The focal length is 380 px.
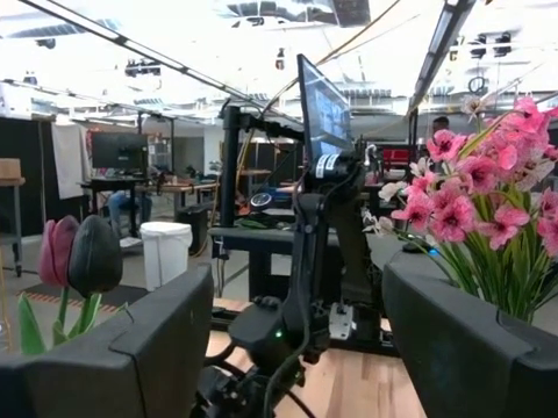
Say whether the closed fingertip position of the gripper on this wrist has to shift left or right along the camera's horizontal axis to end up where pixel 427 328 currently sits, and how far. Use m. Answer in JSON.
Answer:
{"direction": "right", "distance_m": 0.026}

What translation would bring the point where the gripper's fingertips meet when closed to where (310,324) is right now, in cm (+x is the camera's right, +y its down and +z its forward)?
(3.7, 13.7, 40.2)

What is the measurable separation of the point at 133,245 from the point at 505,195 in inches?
187.07

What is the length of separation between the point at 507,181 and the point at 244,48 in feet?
16.032

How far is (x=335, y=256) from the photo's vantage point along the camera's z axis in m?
1.074

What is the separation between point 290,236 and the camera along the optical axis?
1.128 meters

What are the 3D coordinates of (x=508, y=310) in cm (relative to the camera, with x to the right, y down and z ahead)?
(21.7, 9.6, 36.0)

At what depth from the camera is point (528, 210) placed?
0.300m

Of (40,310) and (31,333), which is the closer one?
(31,333)

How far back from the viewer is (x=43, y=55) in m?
4.499

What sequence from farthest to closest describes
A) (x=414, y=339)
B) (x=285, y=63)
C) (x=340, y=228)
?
(x=285, y=63) → (x=340, y=228) → (x=414, y=339)

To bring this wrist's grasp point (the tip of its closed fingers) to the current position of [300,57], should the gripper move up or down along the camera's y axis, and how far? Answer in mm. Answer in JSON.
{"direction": "up", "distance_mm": 451}

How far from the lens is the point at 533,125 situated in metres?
0.268

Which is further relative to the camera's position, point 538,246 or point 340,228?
point 340,228

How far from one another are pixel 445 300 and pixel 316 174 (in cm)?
50.2

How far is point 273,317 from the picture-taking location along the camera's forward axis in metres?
0.463

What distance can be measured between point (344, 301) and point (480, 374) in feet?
2.276

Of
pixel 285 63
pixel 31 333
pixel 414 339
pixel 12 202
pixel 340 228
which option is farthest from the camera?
pixel 285 63

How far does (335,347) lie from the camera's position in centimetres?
74.5

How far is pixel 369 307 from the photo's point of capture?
73.0 centimetres

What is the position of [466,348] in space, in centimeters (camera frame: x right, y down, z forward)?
(3.4, 2.6, 6.9)

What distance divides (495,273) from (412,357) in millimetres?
307

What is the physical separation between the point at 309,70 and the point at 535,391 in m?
1.173

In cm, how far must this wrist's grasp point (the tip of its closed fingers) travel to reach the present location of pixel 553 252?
24.0

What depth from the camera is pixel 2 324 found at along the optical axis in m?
2.577

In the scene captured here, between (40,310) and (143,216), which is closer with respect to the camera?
(40,310)

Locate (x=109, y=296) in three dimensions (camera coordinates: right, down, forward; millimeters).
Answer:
(-1467, 760, 3190)
